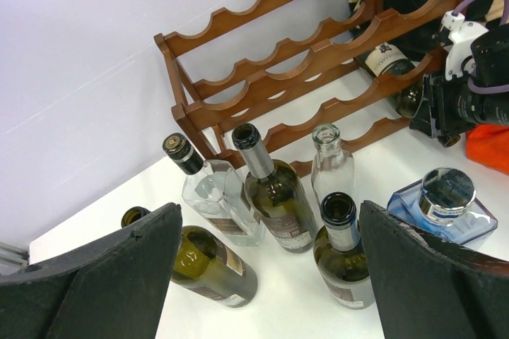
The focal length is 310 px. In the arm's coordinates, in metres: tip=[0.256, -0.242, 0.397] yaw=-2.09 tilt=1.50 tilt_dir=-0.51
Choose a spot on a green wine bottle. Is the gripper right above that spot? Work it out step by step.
Green wine bottle: at (276, 192)
Going straight down, the gripper lands at: (337, 327)
Offset right in the image ≈ -0.042 m
Offset up in the image ≈ 0.126 m
Image right, in the arm's axes = (cos(yaw), sin(yaw)) = (cos(-2.09), sin(-2.09)) = (-0.496, -0.868)
Image up, in the arm's axes = (-sin(yaw), cos(yaw)) = (0.868, -0.496)
Move = offset right × image right + offset up × image up = -0.042 × (-0.496, -0.868) + 0.126 × (0.868, -0.496) = (0.130, -0.026) m
Goal = tip + move = (0.256, -0.242) + (0.130, -0.026) = (0.386, -0.268) m
Distance to move = √(0.130² + (-0.026)²) = 0.133 m
Lined up (within 0.02 m)? 0.133 ≥ 0.02, so no
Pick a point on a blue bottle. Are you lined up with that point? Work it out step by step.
Blue bottle: at (437, 205)
Going straight down, the gripper lands at: (337, 327)
Offset right in the image ≈ 0.097 m
Offset up in the image ≈ 0.027 m
Image right, in the arm's axes = (cos(yaw), sin(yaw)) = (cos(-2.09), sin(-2.09)) = (-0.496, -0.868)
Image up, in the arm's axes = (-sin(yaw), cos(yaw)) = (0.868, -0.496)
Move = offset right × image right + offset up × image up = 0.097 × (-0.496, -0.868) + 0.027 × (0.868, -0.496) = (-0.025, -0.098) m
Goal = tip + move = (0.256, -0.242) + (-0.025, -0.098) = (0.231, -0.340) m
Distance to move = √((-0.025)² + (-0.098)²) = 0.101 m
Lined up (within 0.02 m)? 0.101 ≥ 0.02, so no
